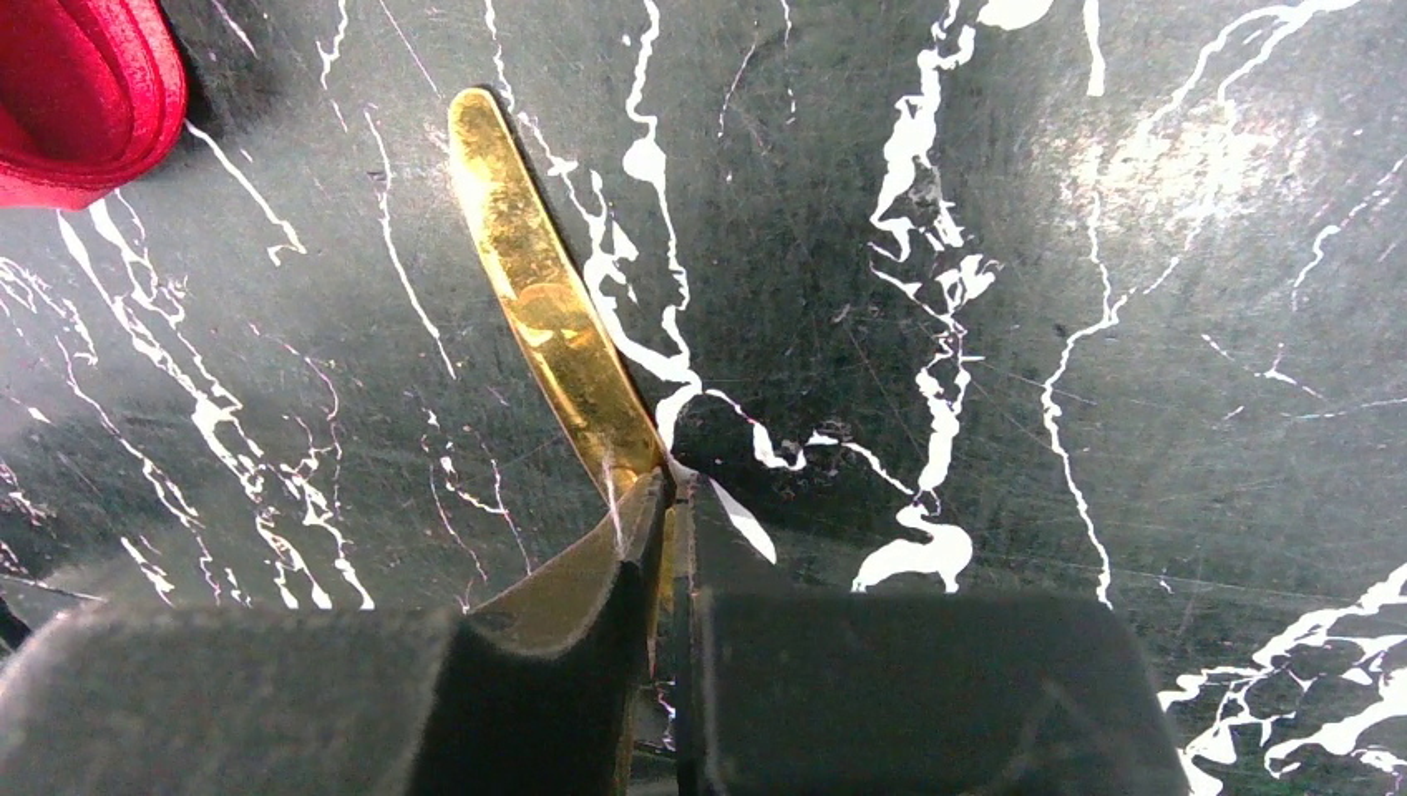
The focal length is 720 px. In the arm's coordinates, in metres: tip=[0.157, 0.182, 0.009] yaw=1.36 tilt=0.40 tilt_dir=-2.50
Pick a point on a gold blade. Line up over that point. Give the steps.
Gold blade: at (540, 289)
Where the gripper would land: (672, 478)
Offset right in the image ~ -0.024 m
Offset up in the image ~ 0.041 m
Image right, in the arm's axes = (cos(yaw), sin(yaw)) = (cos(1.36), sin(1.36)) = (0.209, 0.978)
Image up, in the arm's axes = (-sin(yaw), cos(yaw)) = (-0.978, 0.209)
Move = offset right * image right + offset up * image up = -0.024 * (0.209, 0.978) + 0.041 * (-0.978, 0.209) = (-0.045, -0.015) m
Target = tip + move = (0.157, 0.182) + (-0.045, -0.015) = (0.112, 0.167) m
Length of the move = sqrt((-0.045)**2 + (-0.015)**2) = 0.047 m
Lined up before moving (within 0.02 m)? 0.047 >= 0.02, so no
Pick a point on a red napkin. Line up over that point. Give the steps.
Red napkin: at (90, 62)
Where the gripper would land: (672, 478)
Offset right in the image ~ -0.109 m
Offset up in the image ~ 0.077 m
Image right, in the arm's axes = (cos(yaw), sin(yaw)) = (cos(1.36), sin(1.36)) = (0.209, 0.978)
Image up, in the arm's axes = (-sin(yaw), cos(yaw)) = (-0.978, 0.209)
Move = offset right * image right + offset up * image up = -0.109 * (0.209, 0.978) + 0.077 * (-0.978, 0.209) = (-0.098, -0.091) m
Target = tip + move = (0.157, 0.182) + (-0.098, -0.091) = (0.059, 0.091) m
Length of the move = sqrt((-0.098)**2 + (-0.091)**2) = 0.134 m
Lined up before moving (within 0.02 m)? 0.134 >= 0.02, so no
